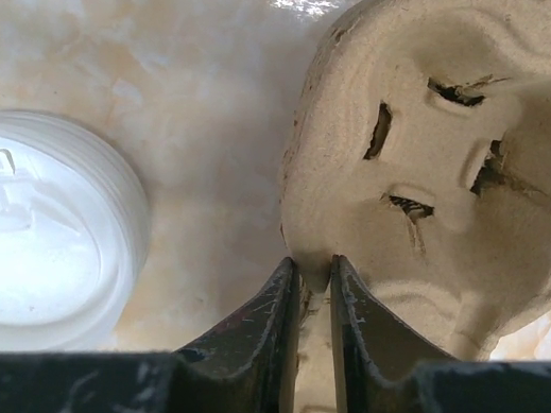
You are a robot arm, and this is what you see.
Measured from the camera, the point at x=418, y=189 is 170 millimeters away.
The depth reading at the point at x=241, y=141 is 205 millimeters.
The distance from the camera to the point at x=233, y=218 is 217 millimeters.
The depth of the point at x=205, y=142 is 205 millimeters.
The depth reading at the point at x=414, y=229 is 167 millimeters.
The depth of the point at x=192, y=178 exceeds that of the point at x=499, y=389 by 180 millimeters.
